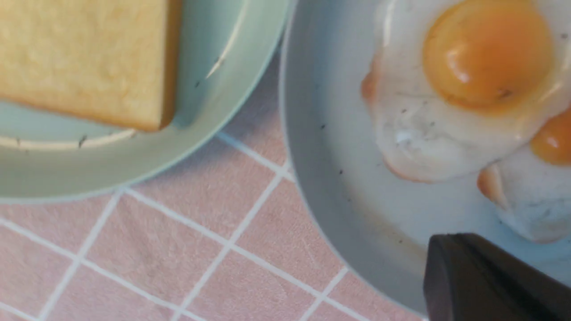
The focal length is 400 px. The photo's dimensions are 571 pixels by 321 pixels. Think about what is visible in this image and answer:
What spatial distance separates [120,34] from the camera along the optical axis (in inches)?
4.85

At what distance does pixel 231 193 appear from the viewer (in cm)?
16.4

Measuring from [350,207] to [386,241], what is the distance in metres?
0.024

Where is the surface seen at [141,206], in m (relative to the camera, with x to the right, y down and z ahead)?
(-0.061, 0.016, 0.163)

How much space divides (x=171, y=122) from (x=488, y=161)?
0.120 metres

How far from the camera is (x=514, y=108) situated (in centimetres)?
14.1

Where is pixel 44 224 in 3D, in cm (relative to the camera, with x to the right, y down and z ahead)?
(-10.0, 2.3, 16.3)

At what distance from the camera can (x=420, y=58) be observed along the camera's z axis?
0.144 meters

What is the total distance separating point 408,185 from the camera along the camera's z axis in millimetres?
163

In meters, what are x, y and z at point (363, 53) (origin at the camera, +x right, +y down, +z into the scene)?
(0.025, -0.041, 0.145)

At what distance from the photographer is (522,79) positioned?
0.450 feet

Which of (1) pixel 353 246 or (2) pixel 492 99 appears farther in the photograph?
(1) pixel 353 246

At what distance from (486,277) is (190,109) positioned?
10.6cm

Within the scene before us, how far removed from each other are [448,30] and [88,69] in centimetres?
11.8

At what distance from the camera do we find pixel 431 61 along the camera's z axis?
0.143 meters

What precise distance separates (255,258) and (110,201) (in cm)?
6.3

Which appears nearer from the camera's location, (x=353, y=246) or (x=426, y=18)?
(x=426, y=18)

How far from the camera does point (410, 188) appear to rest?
6.45 inches

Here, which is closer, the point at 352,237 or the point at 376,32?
the point at 376,32

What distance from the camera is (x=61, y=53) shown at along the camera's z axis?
12.4cm
